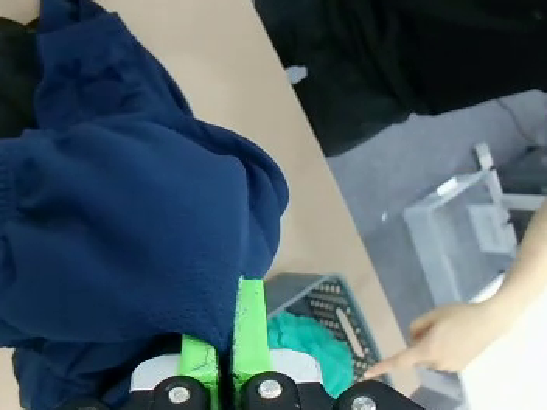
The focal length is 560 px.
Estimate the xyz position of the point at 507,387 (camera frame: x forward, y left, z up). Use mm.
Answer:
(1042, -476, -368)

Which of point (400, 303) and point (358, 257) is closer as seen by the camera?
point (358, 257)

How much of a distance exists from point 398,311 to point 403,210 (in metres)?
0.372

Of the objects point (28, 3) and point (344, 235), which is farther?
point (344, 235)

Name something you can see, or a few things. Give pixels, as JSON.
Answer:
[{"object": "navy shirt", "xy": [111, 221]}]

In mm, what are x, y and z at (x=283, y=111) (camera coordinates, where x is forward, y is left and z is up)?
(804, -15, 134)

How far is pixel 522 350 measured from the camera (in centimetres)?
106.1

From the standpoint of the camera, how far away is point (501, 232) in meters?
2.142

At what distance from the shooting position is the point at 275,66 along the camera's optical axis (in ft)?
2.618

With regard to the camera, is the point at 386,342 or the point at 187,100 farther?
the point at 386,342

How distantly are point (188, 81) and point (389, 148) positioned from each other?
1376 millimetres

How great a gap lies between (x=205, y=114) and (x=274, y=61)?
0.133 m

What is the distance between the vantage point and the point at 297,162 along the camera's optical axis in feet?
2.673

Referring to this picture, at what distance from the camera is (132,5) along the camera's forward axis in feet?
2.314

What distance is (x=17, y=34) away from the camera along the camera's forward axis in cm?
60.1

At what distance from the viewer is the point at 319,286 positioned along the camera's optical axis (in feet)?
2.480

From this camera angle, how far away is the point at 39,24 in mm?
596

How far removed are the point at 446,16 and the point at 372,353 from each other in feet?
1.486
